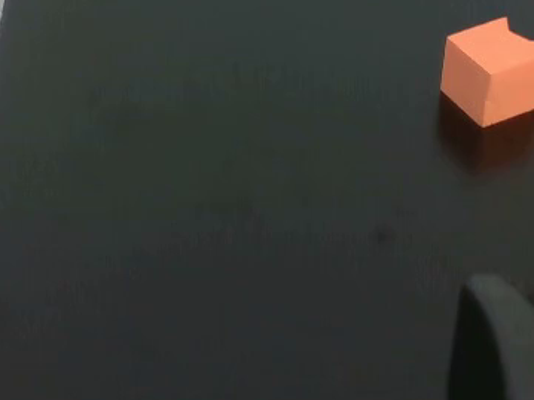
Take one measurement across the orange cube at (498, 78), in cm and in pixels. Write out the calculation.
Real span ≈ 5.4 cm
Opposite edges: (481, 26), (511, 116)
Span in the image = √((511 - 481)² + (116 - 26)²) = 95 px
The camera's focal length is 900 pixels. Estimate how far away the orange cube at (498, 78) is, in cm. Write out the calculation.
Distance from the camera = focal length · real span / span in the image = 900 · 5.4 / 95 = 51.2 cm
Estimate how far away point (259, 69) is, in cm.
54.4
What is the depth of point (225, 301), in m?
0.418
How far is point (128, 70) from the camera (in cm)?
55.5
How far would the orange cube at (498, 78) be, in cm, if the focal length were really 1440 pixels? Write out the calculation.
Distance from the camera = focal length · real span / span in the image = 1440 · 5.4 / 95 = 81.9 cm
